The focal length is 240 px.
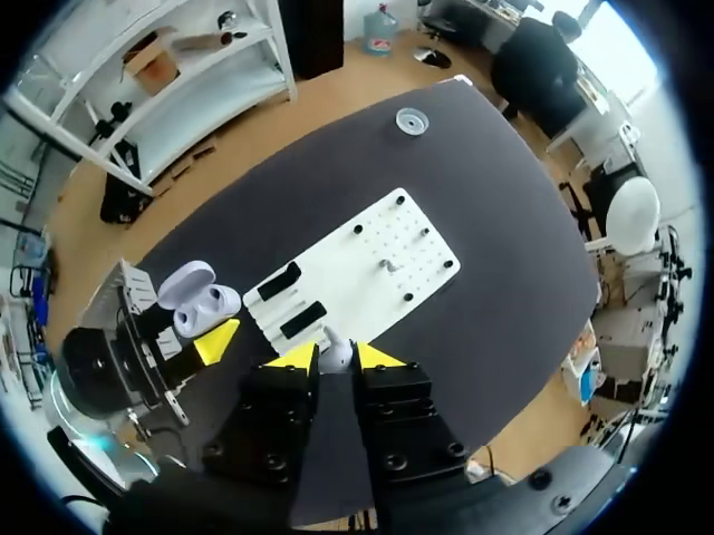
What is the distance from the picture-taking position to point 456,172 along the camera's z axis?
0.362m

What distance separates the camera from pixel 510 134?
384 millimetres

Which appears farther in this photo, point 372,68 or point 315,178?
point 372,68

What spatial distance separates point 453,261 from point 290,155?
315mm

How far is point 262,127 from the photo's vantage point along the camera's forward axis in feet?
4.016

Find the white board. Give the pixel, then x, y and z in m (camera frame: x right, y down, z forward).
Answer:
(368,262), at (0.036, 0.003, 0.332)

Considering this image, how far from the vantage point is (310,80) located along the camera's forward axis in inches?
50.62

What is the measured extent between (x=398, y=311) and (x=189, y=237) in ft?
1.194

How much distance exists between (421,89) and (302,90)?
1240mm

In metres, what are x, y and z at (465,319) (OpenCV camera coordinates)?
(0.191, 0.093, 0.325)

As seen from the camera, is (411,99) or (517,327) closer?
(517,327)

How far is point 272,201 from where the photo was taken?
1.159 ft

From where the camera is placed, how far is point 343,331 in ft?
1.045

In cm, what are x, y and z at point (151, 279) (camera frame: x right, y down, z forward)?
(-36.3, 3.6, 33.7)

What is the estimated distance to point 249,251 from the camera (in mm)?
341

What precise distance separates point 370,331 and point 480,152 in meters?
0.392

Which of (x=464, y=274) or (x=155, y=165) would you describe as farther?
(x=155, y=165)

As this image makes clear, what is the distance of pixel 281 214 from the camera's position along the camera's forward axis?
0.350 m
